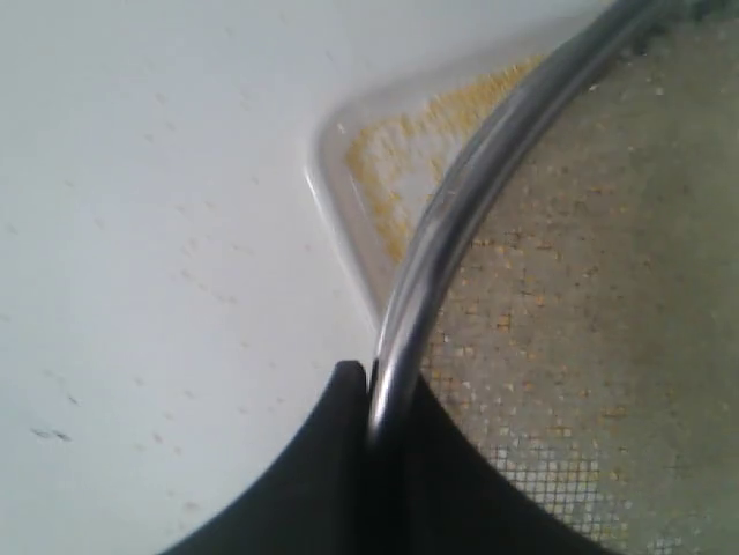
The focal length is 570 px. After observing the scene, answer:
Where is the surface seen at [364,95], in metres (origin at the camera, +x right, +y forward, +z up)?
(-0.002, 0.237, 0.065)

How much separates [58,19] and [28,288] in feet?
0.355

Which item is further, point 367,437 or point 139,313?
point 139,313

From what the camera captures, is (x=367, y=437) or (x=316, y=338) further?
(x=316, y=338)

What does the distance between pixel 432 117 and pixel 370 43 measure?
40mm

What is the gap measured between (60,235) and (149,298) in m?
0.043

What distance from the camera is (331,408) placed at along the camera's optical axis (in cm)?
9.4

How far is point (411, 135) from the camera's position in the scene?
242 mm

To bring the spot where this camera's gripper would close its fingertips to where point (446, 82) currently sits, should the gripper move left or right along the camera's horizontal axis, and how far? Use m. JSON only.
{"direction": "right", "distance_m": 0.032}

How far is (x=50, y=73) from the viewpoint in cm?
22.9

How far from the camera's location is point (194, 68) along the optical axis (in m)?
0.235

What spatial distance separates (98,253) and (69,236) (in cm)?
1.3

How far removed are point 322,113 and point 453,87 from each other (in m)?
0.057

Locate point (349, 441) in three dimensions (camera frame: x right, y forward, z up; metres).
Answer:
(-0.003, 0.085, -0.028)

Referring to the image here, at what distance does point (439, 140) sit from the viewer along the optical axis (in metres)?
0.243

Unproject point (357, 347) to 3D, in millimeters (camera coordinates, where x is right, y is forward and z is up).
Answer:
(-5, 246, -41)

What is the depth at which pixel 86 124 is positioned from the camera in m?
0.231

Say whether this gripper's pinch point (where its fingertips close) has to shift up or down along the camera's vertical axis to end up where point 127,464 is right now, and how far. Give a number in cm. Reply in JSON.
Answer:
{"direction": "down", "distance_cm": 5.6}

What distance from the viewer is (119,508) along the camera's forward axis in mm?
239

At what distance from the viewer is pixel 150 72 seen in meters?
0.233

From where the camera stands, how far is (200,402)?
9.46 inches

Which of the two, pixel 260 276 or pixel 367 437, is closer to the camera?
pixel 367 437

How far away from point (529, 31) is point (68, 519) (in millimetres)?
281

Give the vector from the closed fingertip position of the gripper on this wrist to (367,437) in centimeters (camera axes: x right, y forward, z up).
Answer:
(-0.2, -3.1, 0.3)

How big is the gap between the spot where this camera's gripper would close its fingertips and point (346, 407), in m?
0.026
